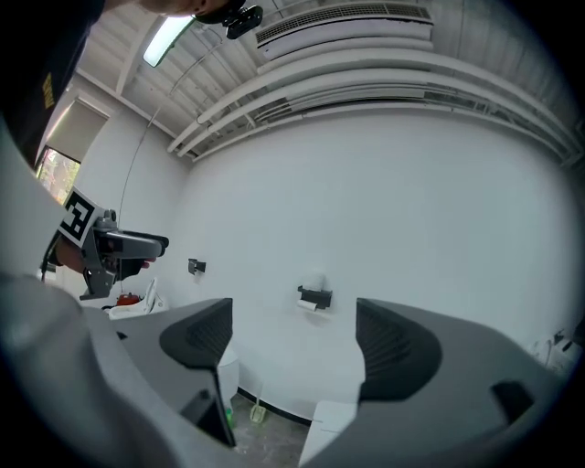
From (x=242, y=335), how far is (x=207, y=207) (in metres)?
1.237

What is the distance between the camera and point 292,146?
1.041m

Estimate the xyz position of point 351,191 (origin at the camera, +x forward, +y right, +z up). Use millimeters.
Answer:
(767, 338, 223)

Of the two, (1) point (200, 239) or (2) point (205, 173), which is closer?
(1) point (200, 239)

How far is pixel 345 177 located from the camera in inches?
31.60

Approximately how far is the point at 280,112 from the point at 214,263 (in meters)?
1.532

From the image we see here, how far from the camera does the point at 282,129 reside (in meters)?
1.157

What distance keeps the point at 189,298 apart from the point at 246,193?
1.227m

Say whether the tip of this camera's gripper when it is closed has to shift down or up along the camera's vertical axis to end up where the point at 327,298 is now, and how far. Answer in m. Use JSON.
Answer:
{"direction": "down", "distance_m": 0.285}

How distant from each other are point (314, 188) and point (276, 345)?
1.033 meters

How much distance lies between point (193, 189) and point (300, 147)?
153.2cm

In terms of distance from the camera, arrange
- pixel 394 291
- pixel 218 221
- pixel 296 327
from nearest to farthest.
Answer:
1. pixel 394 291
2. pixel 296 327
3. pixel 218 221

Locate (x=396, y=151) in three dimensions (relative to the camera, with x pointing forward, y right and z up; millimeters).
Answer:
(703, 659, 505)

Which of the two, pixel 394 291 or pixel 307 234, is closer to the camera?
pixel 394 291

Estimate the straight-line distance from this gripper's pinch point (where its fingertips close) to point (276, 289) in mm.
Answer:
777

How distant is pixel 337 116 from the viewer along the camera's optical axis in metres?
0.948

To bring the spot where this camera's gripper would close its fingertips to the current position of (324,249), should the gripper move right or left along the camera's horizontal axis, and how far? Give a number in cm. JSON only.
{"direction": "right", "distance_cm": 17.2}

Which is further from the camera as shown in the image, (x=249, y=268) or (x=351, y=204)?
(x=249, y=268)

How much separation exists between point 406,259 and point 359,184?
0.487m

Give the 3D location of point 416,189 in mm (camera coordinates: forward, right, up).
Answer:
(614, 689, 224)

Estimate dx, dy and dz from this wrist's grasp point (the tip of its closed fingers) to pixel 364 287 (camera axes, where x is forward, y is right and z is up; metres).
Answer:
(0.514, 0.358, -0.239)

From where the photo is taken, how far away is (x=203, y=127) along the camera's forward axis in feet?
4.387

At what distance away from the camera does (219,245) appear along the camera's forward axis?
110.3cm

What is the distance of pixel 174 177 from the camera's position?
1673 millimetres

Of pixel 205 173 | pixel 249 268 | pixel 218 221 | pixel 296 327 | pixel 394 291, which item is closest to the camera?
pixel 394 291

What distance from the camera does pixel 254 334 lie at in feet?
2.595

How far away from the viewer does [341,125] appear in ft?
2.990
